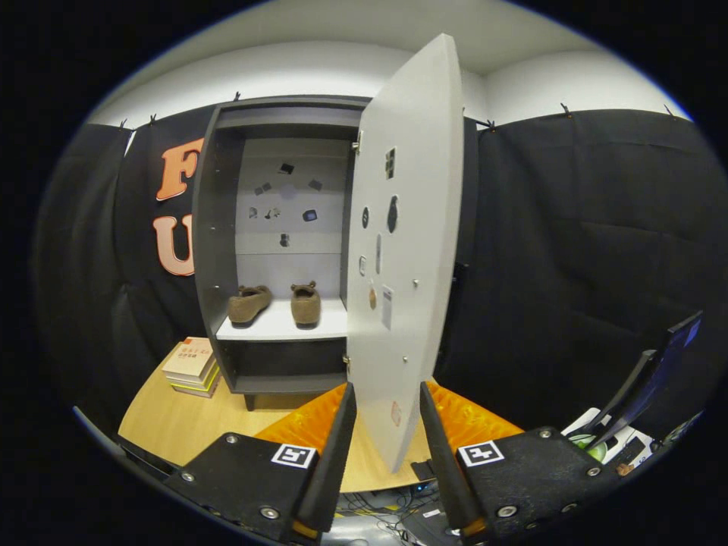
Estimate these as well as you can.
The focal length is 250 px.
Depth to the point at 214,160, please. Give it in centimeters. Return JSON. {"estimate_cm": 45.7}
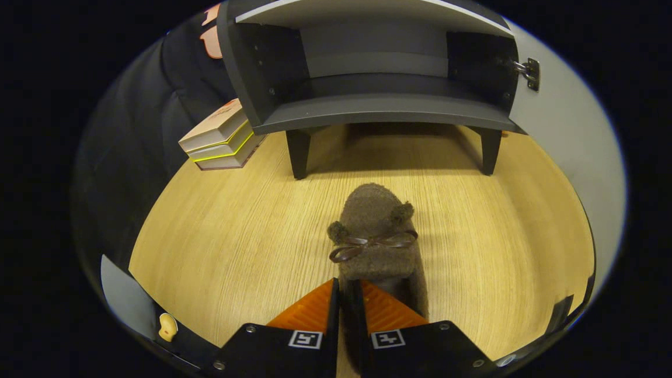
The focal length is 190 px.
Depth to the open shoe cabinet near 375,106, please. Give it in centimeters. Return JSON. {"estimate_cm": 18.7}
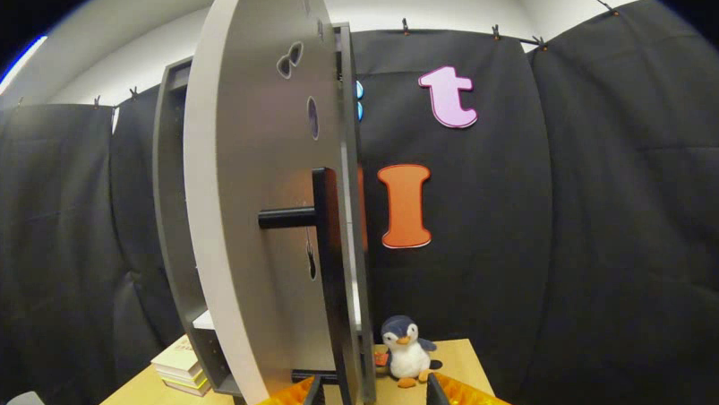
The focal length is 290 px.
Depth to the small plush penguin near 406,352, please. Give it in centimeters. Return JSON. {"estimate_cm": 62.6}
